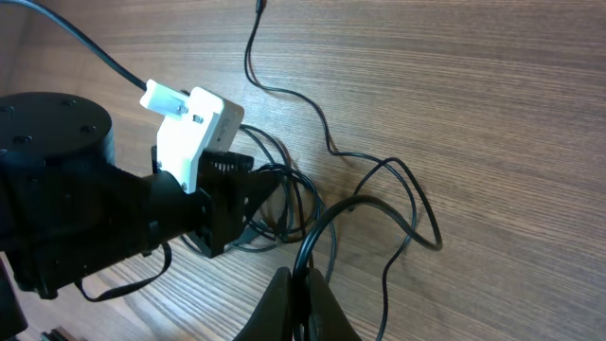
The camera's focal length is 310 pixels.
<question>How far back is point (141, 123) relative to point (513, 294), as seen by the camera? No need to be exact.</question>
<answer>Around 0.21 m</answer>
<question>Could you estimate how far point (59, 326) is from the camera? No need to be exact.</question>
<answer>Around 0.48 m</answer>
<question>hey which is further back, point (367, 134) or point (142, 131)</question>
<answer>Point (142, 131)</answer>
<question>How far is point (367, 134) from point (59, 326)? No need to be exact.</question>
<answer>Around 0.56 m</answer>
